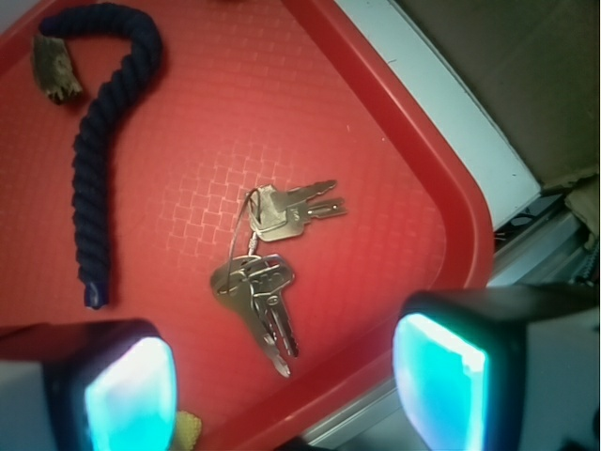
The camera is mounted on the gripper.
<question>Work out how far the silver keys @ (268, 282) is from the camera's viewpoint. Say it as you would aloud.</question>
<answer>six inches</answer>
<question>Work out how far the red tray @ (423, 169) is from the camera's viewpoint. Say it as you would aloud.</question>
<answer>six inches</answer>
<question>Work out how far the spot at (439, 201) is from the camera's viewpoint. Say it as you would aloud.</question>
<answer>six inches</answer>
<question>Work out how far the spot at (396, 114) is from the camera's viewpoint. Say it as you would aloud.</question>
<answer>six inches</answer>
<question>Work out how far the spot at (482, 229) is from the camera's viewpoint. Say it as you would aloud.</question>
<answer>six inches</answer>
<question>Work out how far the spot at (297, 97) is from the camera's viewpoint. Say it as you would aloud.</question>
<answer>seven inches</answer>
<question>Where along the depth axis is the spot at (61, 48), counting from the camera? Say it as you would aloud.</question>
<answer>seven inches</answer>
<question>Compute the depth of the spot at (429, 244) in camera coordinates. Say it as you would aloud.</question>
<answer>six inches</answer>
